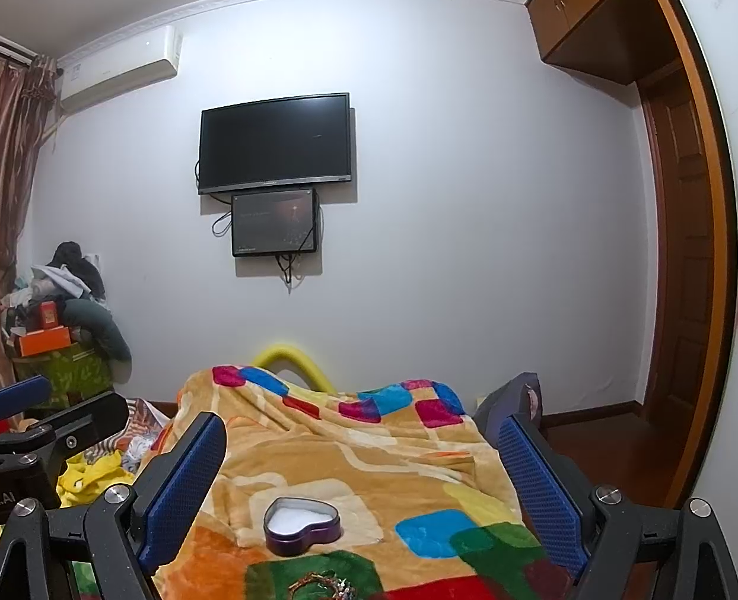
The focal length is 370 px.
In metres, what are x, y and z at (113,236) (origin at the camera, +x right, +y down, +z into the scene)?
(-1.402, -0.372, 1.644)

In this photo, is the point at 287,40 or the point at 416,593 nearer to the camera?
the point at 416,593

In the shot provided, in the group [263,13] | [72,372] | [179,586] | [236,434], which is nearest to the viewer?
[179,586]

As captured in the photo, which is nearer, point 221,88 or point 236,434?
point 236,434

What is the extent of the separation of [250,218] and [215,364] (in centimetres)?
75.5

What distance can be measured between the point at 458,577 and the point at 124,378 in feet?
6.800

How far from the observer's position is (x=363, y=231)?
167.8cm

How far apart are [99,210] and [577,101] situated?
9.076 ft

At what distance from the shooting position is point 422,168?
5.410 ft

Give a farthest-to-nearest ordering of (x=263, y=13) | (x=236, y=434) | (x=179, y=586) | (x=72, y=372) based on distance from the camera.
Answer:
1. (x=263, y=13)
2. (x=72, y=372)
3. (x=236, y=434)
4. (x=179, y=586)

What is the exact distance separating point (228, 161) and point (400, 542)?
1664mm

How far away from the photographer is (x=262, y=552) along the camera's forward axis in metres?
0.364

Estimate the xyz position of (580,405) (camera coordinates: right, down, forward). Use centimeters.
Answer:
(123.3, 59.3, 181.1)

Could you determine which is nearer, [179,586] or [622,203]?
[179,586]

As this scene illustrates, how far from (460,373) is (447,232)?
691mm

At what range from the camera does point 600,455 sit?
1453 mm

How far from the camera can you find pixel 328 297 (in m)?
1.708

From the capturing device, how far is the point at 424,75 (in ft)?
5.237

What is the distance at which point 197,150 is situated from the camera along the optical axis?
161.6 centimetres

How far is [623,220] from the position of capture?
1688mm

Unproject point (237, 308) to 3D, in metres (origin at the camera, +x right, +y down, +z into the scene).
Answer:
(-0.637, 0.036, 1.704)

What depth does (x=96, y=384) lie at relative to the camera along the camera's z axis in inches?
60.29

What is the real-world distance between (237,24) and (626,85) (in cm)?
235.2
